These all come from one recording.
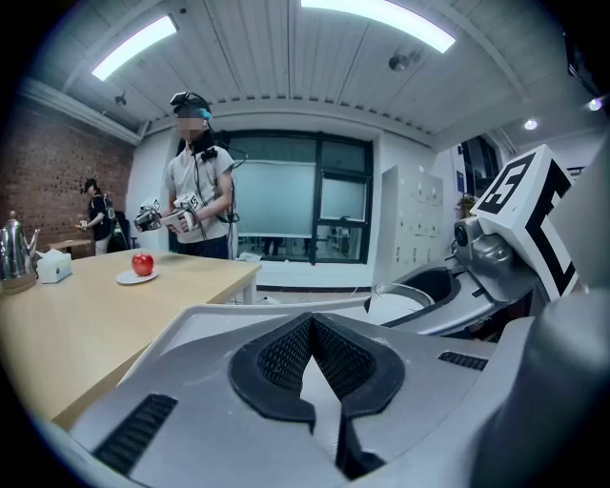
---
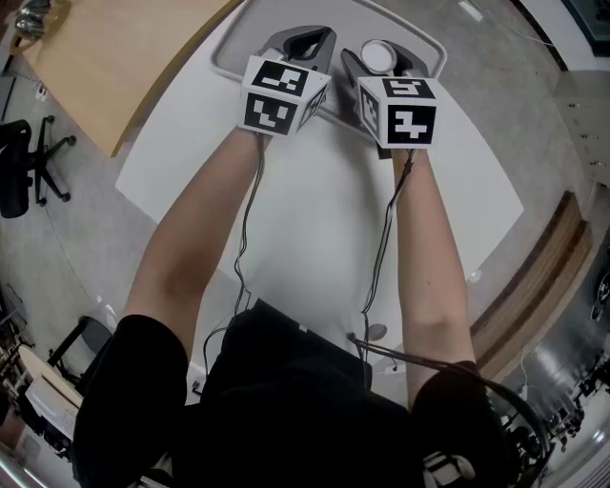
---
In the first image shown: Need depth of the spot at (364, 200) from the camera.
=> I'd estimate 2.38 m.
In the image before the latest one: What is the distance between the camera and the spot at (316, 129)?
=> About 2.08 m from the camera.
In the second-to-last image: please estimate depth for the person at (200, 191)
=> About 0.69 m from the camera.
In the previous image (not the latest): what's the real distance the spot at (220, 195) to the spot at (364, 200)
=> It's about 2.25 m.
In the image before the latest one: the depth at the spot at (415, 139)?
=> It's 1.92 m away.
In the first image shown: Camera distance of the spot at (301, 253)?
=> Approximately 2.39 m.
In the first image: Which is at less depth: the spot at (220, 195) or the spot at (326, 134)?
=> The nearer one is the spot at (220, 195).
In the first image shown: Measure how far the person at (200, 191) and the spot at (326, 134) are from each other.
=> The distance is about 2.33 m.
